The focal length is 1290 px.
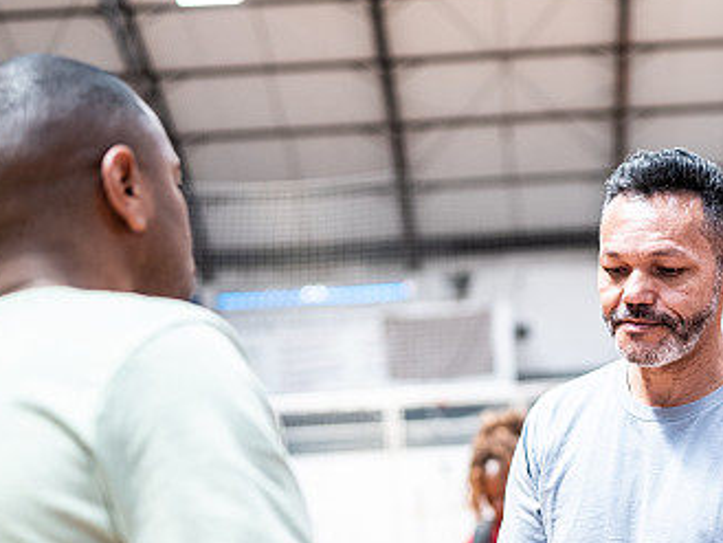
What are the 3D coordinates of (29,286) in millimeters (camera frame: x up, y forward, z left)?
(-14, 1083, 261)

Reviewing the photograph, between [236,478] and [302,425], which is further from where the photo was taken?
[302,425]

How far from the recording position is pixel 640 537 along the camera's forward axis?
5.60 feet

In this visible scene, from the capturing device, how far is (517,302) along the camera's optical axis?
22.3 m

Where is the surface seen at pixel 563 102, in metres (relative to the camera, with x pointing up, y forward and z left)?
(2.61, 20.06, -3.13)

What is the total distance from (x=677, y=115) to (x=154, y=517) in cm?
1990

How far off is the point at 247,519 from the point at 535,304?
21520 mm

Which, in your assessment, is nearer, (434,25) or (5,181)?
(5,181)

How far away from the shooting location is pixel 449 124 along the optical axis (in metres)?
20.6

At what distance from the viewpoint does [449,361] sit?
69.8ft

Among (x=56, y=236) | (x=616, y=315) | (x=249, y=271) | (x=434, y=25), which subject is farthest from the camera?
(x=249, y=271)

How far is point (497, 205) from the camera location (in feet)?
71.9

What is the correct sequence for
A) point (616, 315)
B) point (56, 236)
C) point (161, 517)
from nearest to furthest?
point (161, 517), point (56, 236), point (616, 315)

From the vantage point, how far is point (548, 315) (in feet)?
72.6

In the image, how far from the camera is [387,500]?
18.4 metres

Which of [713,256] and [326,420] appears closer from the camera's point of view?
[713,256]

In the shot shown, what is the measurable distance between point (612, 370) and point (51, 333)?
3.82ft

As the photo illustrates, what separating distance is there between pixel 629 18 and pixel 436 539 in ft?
26.2

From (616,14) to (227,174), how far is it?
691 cm

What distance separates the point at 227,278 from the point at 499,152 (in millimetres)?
5155

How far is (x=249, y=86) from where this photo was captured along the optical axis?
20.2 meters

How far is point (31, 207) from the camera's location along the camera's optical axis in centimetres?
111

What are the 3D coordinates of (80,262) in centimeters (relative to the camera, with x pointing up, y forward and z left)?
(1, 109, 22)
